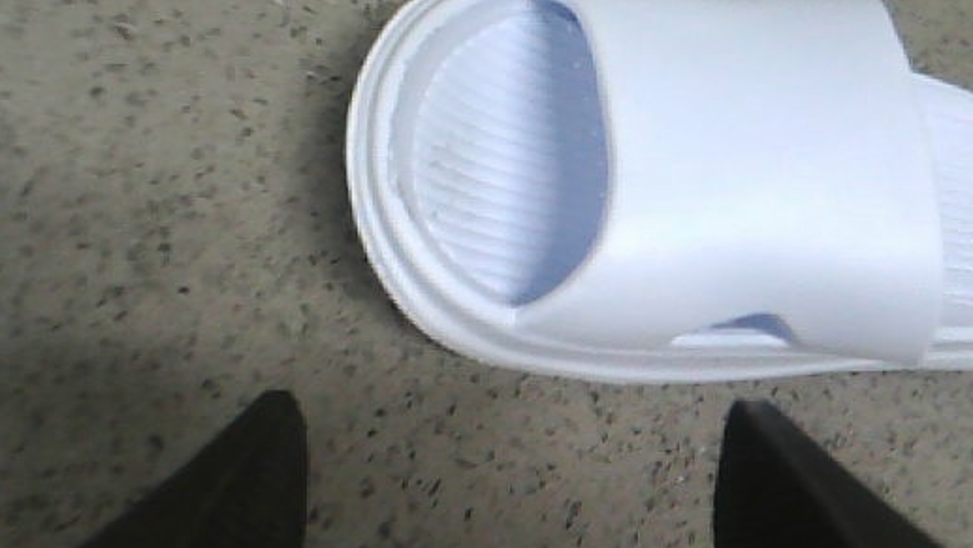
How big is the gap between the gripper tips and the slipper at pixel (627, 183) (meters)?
0.082 m
